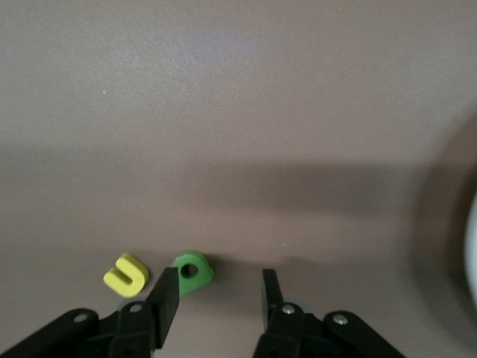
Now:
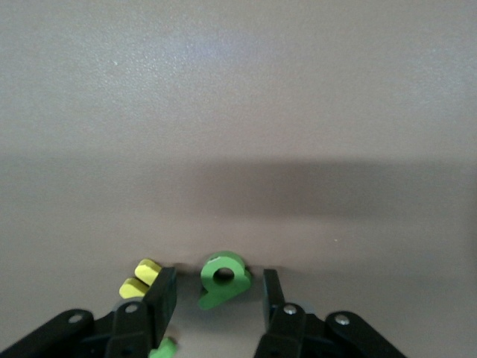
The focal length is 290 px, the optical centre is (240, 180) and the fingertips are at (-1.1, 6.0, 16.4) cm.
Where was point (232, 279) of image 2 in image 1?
[196, 273]
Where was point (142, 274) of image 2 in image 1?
[122, 266]
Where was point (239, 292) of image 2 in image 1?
[201, 285]
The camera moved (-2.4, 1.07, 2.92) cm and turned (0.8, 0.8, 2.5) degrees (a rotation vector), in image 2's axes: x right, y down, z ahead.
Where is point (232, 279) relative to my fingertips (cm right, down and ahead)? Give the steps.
Same point in image 1: (196, 273)
Lens distortion: small
Without the rotation = (196, 273) rotated by (-0.8, -0.8, -2.5) degrees = (196, 280)
Shift in x = 196 - 232 = -36 px
Pixels from centre = 196 - 240 = -44 px
Depth = (focal length * move right - pixels from centre * move ahead) / shift = (290 * (-2.4) - (-44) * 2.92) / (-36) = (-696 - (-128.48)) / (-36) = -567.52 / (-36) = 15.8 cm
Right of the camera = (x - centre x) * depth / focal length = (232 - 240) * 15.8 / 290 = -0.4 cm
Down from the camera = (y - centre y) * depth / focal length = (279 - 180) * 15.8 / 290 = 5.4 cm
From the fingertips = (right, down, depth) - fingertips = (-0.4, 5.4, 15.8) - (-1.1, 6.0, 16.4) = (0.7, -0.6, -0.6) cm
If I closed now, would that point be between the fingertips? yes
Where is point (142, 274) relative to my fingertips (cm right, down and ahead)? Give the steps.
Same point in image 1: (122, 266)
Lens distortion: small
Without the rotation = (122, 266) rotated by (-0.8, -0.8, -2.5) degrees = (121, 276)
Shift in x = 121 - 142 = -21 px
Pixels from centre = 121 - 240 = -119 px
Depth = (focal length * move right - pixels from centre * move ahead) / shift = (290 * (-2.4) - (-119) * 2.92) / (-21) = (-696 - (-347.48)) / (-21) = -348.52 / (-21) = 16.6 cm
Right of the camera = (x - centre x) * depth / focal length = (142 - 240) * 16.6 / 290 = -5.6 cm
Down from the camera = (y - centre y) * depth / focal length = (274 - 180) * 16.6 / 290 = 5.4 cm
From the fingertips = (right, down, depth) - fingertips = (-5.6, 5.4, 16.6) - (-1.1, 6.0, 16.4) = (-4.5, -0.6, 0.2) cm
If I closed now, would that point be between the fingertips? maybe
